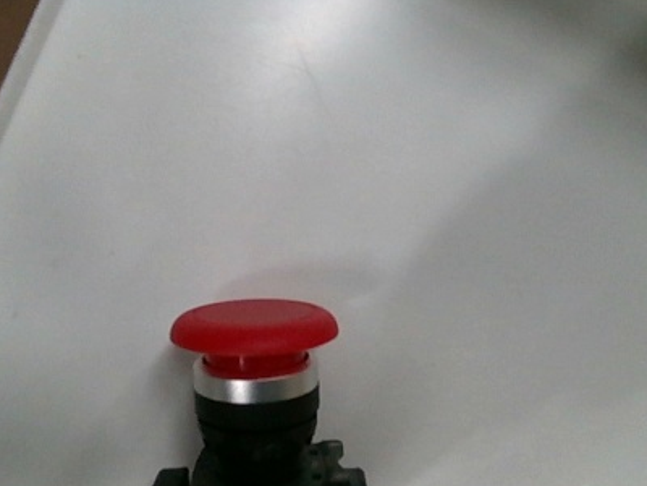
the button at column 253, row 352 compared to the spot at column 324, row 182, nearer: The button at column 253, row 352
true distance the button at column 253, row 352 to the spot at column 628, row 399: 11.4 cm
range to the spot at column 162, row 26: 16.3 cm
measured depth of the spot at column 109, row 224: 16.4 cm
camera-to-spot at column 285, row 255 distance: 16.9 cm
